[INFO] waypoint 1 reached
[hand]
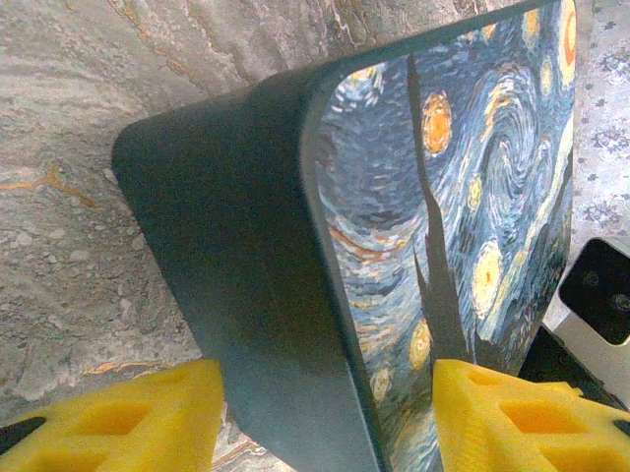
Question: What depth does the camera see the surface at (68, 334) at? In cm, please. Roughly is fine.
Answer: 10 centimeters.

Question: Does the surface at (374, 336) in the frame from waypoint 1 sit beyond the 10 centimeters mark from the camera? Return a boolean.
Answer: False

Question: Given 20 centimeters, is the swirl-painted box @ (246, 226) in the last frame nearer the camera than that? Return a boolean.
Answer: True

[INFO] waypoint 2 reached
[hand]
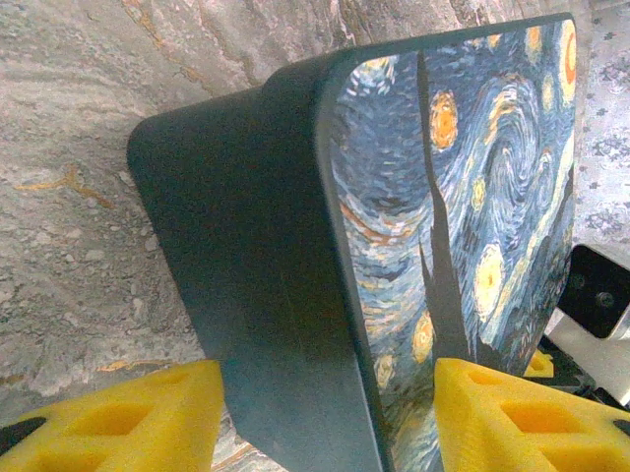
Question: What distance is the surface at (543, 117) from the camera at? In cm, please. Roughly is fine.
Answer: 14 centimeters.

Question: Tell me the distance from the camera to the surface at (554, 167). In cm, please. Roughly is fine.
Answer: 15 centimeters.

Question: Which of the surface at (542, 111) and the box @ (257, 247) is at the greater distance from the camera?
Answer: The surface at (542, 111).

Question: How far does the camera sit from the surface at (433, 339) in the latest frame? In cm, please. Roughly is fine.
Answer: 9 centimeters.

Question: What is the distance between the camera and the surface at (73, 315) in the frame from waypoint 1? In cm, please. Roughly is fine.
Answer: 10 centimeters.

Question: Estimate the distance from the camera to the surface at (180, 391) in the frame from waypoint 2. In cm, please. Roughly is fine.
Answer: 7 centimeters.

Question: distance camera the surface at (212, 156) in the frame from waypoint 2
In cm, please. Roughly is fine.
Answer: 7 centimeters.

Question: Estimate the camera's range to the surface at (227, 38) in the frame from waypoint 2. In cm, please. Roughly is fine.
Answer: 13 centimeters.

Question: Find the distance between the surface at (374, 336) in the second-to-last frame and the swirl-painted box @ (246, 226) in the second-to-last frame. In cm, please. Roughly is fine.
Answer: 3 centimeters.

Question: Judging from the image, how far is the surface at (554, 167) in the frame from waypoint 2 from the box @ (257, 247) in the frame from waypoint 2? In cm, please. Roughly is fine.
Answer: 14 centimeters.

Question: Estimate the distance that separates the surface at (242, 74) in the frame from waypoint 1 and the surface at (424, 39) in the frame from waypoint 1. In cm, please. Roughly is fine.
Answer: 8 centimeters.

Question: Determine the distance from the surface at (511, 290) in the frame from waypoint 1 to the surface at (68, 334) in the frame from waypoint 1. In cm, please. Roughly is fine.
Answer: 13 centimeters.

